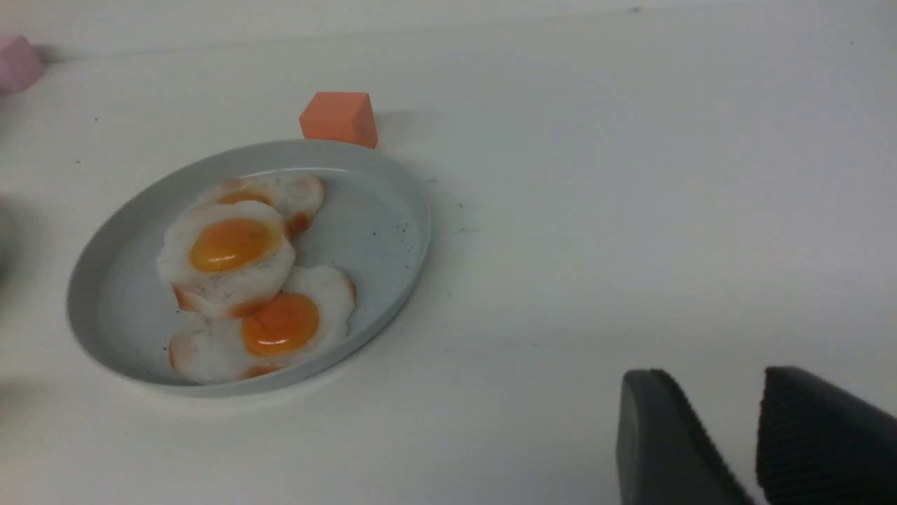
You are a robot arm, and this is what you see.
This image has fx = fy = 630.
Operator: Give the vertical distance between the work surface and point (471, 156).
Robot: around 0.000 m
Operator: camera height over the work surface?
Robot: around 0.233 m
